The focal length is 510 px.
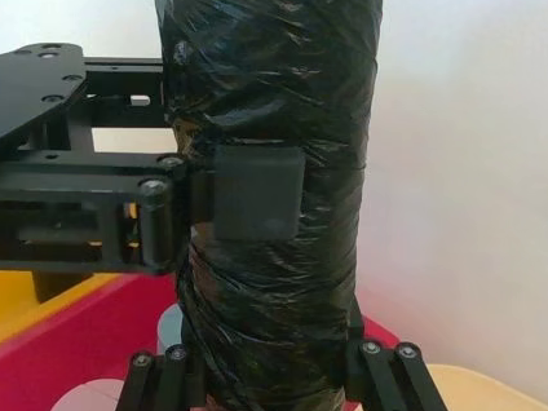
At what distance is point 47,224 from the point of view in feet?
0.321

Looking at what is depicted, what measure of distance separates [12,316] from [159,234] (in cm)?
35.7

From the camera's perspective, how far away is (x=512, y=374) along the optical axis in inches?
13.65

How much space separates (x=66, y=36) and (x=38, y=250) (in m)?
0.489

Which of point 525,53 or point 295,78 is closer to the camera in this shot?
point 295,78

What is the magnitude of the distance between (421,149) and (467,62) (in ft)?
0.200

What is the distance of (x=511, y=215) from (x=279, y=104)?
24.6cm

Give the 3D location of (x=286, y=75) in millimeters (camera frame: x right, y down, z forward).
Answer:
(2, -27, 105)

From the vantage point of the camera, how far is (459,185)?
32.3 cm

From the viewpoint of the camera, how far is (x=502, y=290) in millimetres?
329

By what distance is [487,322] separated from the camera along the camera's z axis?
0.344 meters

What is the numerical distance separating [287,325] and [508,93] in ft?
0.704

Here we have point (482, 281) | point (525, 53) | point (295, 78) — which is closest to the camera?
point (295, 78)

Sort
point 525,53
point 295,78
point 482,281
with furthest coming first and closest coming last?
point 482,281 > point 525,53 > point 295,78

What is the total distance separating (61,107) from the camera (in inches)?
4.61

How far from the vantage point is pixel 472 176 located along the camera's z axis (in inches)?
12.41

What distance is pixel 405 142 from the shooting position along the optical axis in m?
0.337

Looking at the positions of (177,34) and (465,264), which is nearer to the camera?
(177,34)

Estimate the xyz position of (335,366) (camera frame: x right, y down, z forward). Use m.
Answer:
(0.018, 0.047, 0.150)

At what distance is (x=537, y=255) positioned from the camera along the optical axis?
30.6 cm

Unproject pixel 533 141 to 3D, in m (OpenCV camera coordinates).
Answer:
(0.143, -0.035, 0.286)

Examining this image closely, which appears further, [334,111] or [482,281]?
[482,281]
